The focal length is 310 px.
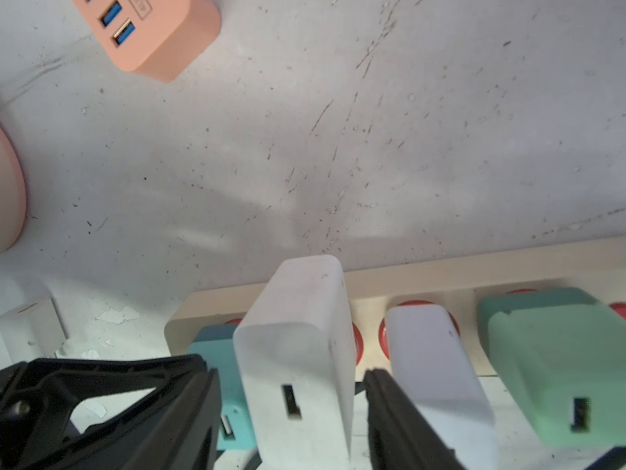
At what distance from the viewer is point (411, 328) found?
13.2 cm

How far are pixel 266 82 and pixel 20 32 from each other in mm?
155

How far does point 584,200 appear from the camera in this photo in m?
0.158

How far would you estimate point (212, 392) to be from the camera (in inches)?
3.57

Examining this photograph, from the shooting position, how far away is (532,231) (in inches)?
6.49

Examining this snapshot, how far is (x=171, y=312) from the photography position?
8.12 inches

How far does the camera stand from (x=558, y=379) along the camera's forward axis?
100mm

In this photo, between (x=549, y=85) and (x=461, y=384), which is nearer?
(x=461, y=384)

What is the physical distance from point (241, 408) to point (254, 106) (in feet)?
0.439

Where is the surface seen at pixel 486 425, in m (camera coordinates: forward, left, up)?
(0.096, -0.049, -0.051)

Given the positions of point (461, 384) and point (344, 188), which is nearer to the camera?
point (461, 384)

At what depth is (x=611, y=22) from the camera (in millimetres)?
136

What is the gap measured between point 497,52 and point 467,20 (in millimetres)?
20

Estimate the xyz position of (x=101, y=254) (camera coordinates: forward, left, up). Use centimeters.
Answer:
(20.0, 14.6, -1.2)

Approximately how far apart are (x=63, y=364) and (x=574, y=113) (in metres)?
0.258

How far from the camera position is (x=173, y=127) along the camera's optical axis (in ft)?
0.551

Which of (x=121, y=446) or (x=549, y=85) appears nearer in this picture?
(x=121, y=446)

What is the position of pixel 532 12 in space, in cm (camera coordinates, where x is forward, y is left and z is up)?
(13.7, -9.6, 9.2)

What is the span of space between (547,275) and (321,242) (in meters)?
0.104

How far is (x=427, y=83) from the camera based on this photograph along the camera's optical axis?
14.9 cm

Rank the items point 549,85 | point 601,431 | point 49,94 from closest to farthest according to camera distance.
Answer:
1. point 601,431
2. point 549,85
3. point 49,94

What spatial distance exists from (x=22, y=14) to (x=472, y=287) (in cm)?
28.1

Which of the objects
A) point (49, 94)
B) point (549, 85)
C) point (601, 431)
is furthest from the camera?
point (49, 94)
